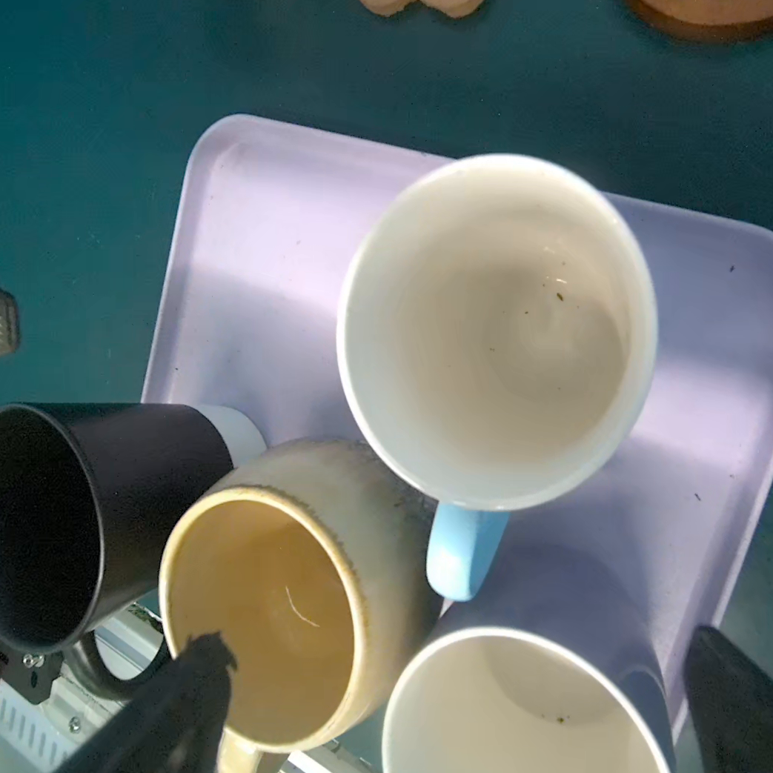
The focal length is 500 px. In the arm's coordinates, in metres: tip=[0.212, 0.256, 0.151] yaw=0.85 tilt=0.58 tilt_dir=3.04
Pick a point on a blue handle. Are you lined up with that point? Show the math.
Blue handle: pixel (464, 542)
Where the gripper would land: (548, 491)
Offset right in the picture ≈ -0.010 m
Offset up in the picture ≈ 0.006 m, ignoring height (the point only appears below the landing spot because of the viewpoint)
Picture right, in the arm's axes = (cos(yaw), sin(yaw)) = (cos(0.85), sin(0.85)) = (0.660, 0.751)
Picture up, in the arm's axes = (-sin(yaw), cos(yaw)) = (-0.751, 0.660)
Move = offset right × picture right + offset up × picture up = -0.010 × (0.660, 0.751) + 0.006 × (-0.751, 0.660) = (-0.011, -0.004) m
New position = tip + move = (0.212, 0.256) + (-0.011, -0.004) = (0.201, 0.252) m
Length of the move = √((-0.011)² + (-0.004)²) = 0.012 m
Lined up (within 0.02 m)? 0.012 < 0.02, so yes
